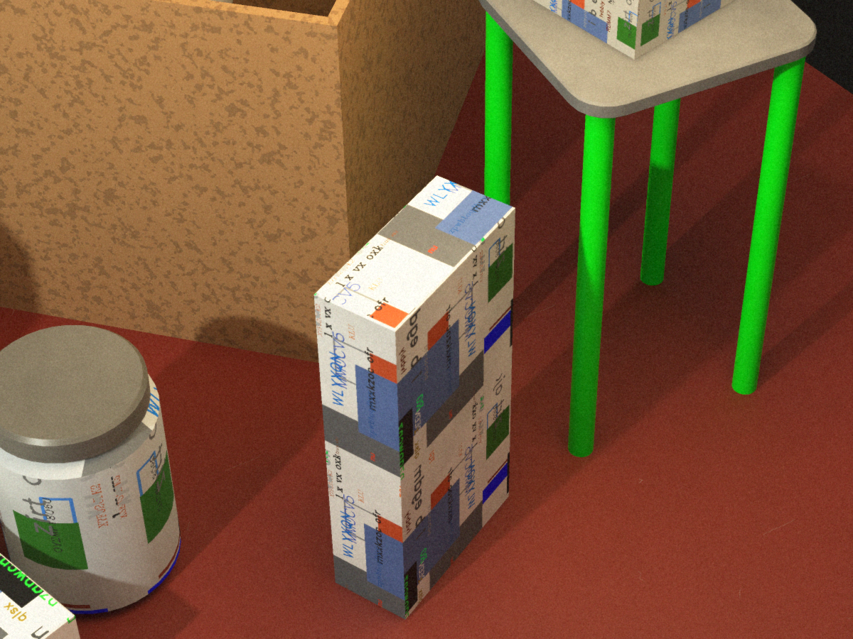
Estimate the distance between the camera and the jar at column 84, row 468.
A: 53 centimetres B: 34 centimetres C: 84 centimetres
C
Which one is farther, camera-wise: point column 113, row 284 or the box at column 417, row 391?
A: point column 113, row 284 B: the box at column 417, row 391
A
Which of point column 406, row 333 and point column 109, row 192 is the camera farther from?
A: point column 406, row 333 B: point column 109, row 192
B
